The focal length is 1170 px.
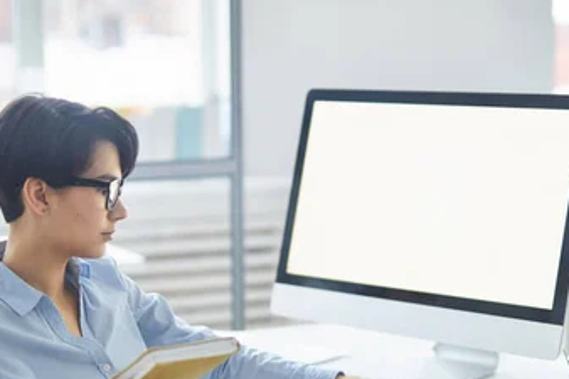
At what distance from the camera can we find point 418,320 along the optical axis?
73.2 inches

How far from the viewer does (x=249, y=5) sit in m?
4.00

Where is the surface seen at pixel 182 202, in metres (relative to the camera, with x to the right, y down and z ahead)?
(-0.25, 0.03, 2.93)

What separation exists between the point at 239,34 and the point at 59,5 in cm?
46

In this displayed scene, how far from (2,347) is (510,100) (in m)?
0.83

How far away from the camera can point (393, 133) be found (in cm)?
193

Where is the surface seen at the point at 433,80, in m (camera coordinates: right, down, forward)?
(0.55, -0.40, 4.33)

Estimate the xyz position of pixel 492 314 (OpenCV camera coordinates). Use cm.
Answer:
(32, 19, 177)

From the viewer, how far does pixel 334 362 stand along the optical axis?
6.54ft

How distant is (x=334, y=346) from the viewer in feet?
6.98

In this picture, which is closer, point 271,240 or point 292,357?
point 292,357

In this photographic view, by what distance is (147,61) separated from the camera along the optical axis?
118 inches

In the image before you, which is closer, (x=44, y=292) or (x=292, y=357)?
(x=44, y=292)

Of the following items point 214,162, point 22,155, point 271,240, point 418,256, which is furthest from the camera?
point 271,240

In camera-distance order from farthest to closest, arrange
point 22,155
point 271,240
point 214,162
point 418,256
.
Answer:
point 271,240 > point 214,162 > point 418,256 > point 22,155

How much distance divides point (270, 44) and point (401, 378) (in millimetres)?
2316

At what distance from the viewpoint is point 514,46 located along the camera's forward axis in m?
4.43

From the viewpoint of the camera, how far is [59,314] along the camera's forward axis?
5.32 feet

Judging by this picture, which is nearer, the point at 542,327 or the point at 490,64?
the point at 542,327

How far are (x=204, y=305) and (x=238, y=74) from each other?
0.62m

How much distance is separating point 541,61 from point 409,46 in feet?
1.84

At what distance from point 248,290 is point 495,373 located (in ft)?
6.86

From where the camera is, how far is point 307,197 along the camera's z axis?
201 centimetres
